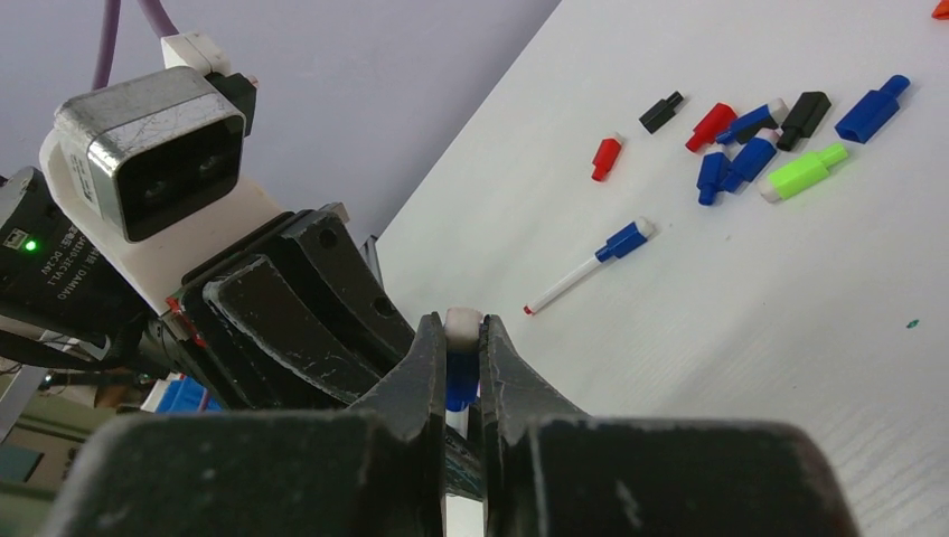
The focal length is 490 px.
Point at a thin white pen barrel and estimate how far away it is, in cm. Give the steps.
Location: (588, 267)
Edge pixels: (529, 310), (598, 259)
Apparent size = sqrt((598 - 529)^2 + (310 - 259)^2) = 86 px
True size ≈ 6.5 cm
Distance from the camera = focal length * true size / apparent size = 490 * 6.5 / 86 = 37.0 cm
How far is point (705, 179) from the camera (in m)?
0.29
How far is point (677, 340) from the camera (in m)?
0.27
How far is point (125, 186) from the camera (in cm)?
13.0
